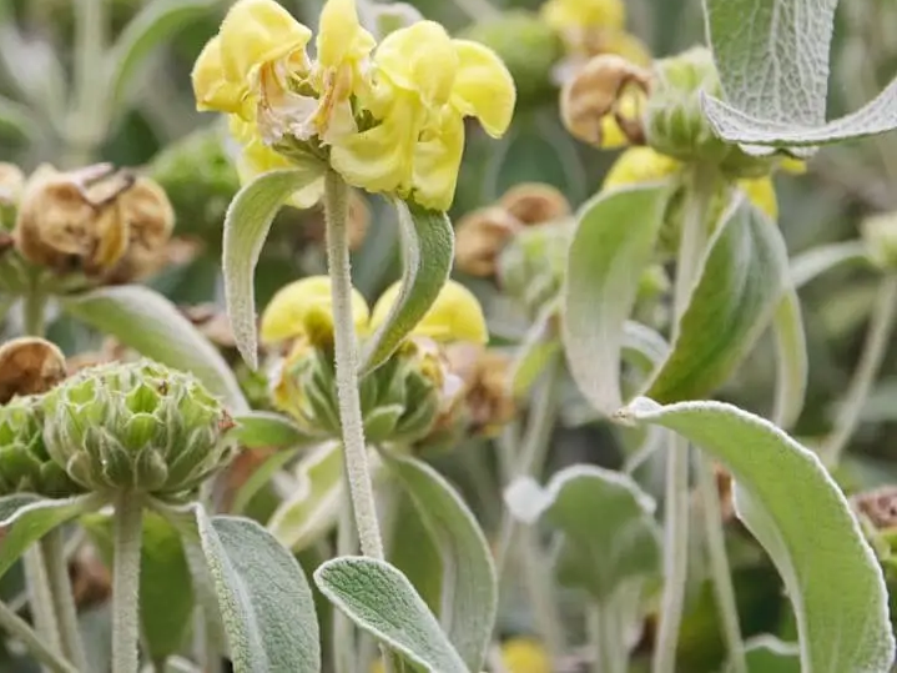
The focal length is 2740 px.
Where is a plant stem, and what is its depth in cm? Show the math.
Pixel: (348, 367)
Edges: (328, 172), (367, 556)
Apparent span = √((367 − 328)² + (556 − 172)²) = 386 px
True span ≈ 6.7 cm
Distance = focal length × true span ÷ apparent span = 2740 × 6.7 ÷ 386 = 47.6 cm
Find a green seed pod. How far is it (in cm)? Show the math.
Pixel: (136, 428)
Edges: (46, 420), (226, 440)
Apparent span = √((226 − 46)² + (440 − 420)²) = 181 px
True span ≈ 3.3 cm
Distance = focal length × true span ÷ apparent span = 2740 × 3.3 ÷ 181 = 50.0 cm
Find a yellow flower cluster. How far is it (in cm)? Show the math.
Pixel: (353, 95)
Edges: (195, 68), (509, 124)
Apparent span = √((509 − 195)² + (124 − 68)²) = 319 px
True span ≈ 5.6 cm
Distance = focal length × true span ÷ apparent span = 2740 × 5.6 ÷ 319 = 48.1 cm
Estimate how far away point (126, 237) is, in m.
0.575
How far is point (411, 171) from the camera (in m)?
0.477
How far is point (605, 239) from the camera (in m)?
0.561
